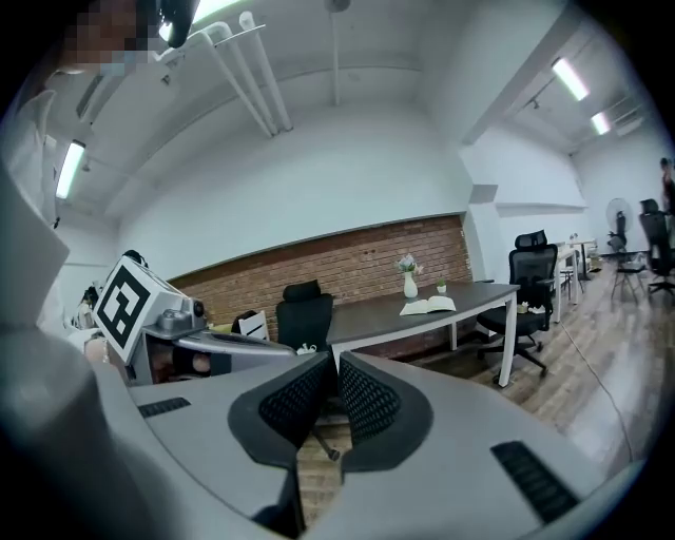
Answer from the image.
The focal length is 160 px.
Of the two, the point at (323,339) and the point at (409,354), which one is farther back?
The point at (409,354)

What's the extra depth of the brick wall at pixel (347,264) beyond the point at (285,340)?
1.0 feet

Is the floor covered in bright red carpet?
No.

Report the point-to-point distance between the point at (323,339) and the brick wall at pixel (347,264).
2.3 feet

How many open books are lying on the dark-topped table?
Just one.

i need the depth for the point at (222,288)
5.1 feet

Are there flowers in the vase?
Yes.

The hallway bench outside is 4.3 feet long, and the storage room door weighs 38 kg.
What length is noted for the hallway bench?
The hallway bench is 4.3 feet long.

